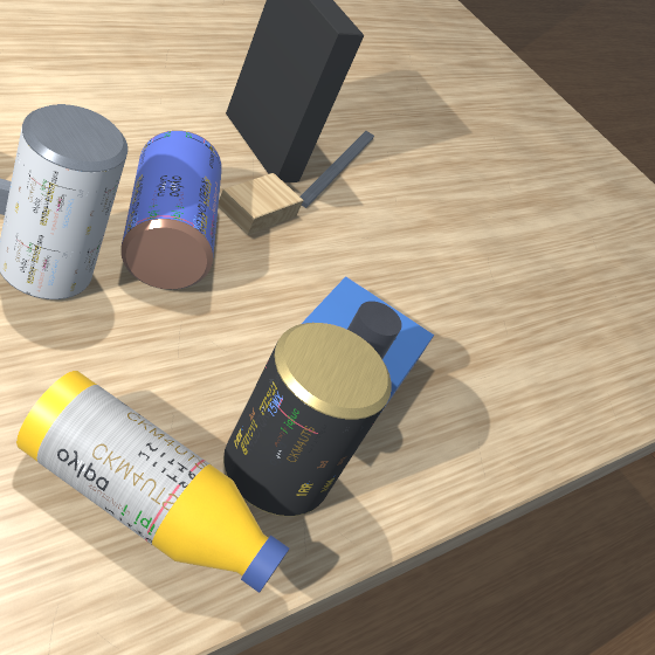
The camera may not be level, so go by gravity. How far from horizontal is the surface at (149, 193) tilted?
45 deg

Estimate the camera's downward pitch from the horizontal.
40 deg

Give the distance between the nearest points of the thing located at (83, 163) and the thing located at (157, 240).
0.015m

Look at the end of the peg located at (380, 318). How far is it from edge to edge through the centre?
0.032m

